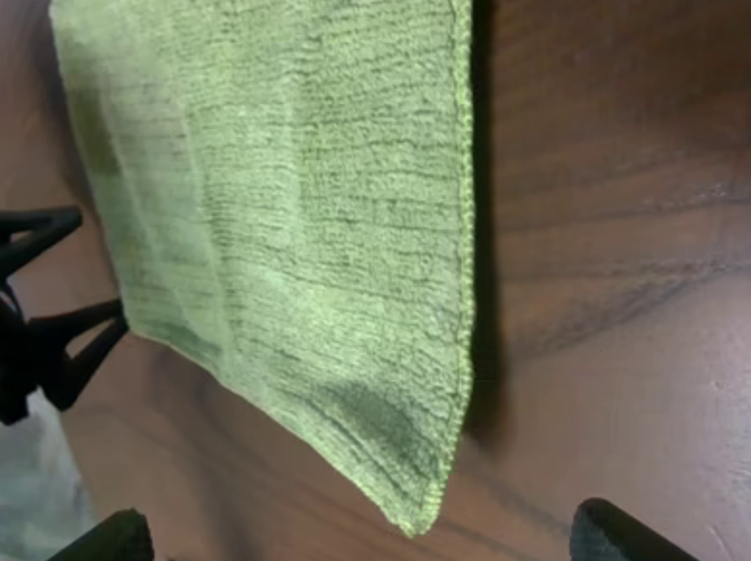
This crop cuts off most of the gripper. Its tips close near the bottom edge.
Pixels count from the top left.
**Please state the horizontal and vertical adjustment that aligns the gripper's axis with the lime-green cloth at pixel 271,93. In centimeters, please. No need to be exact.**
You'd move 3 centimeters to the left and 5 centimeters up.

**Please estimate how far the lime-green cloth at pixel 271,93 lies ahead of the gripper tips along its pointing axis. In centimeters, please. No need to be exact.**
Approximately 15 centimeters.

